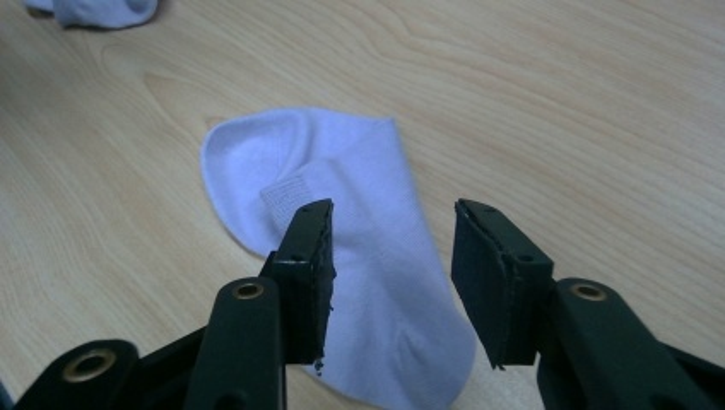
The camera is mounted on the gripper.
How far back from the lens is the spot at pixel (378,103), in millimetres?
About 194 millimetres.
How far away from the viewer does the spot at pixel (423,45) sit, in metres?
About 0.214 metres.
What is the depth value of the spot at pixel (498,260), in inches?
About 2.8 inches.
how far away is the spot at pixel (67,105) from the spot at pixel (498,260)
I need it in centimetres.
About 24.1 centimetres.
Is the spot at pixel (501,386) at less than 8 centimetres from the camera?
No.
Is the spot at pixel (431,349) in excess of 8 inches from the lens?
No.
